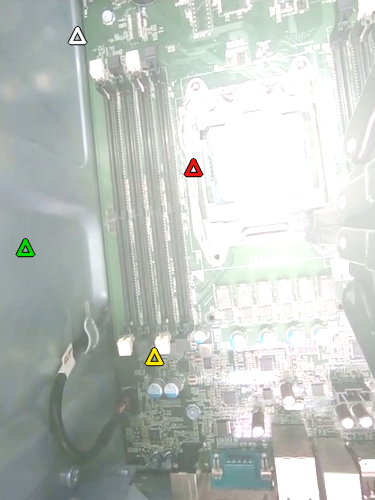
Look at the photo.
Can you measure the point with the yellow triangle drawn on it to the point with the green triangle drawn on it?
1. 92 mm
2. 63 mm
1
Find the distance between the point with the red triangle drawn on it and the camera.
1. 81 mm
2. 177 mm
2
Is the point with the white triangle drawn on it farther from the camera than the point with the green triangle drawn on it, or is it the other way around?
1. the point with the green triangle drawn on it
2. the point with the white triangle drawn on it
2
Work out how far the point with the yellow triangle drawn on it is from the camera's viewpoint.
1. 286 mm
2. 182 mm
2
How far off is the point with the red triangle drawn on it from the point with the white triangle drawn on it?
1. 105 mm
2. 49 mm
1
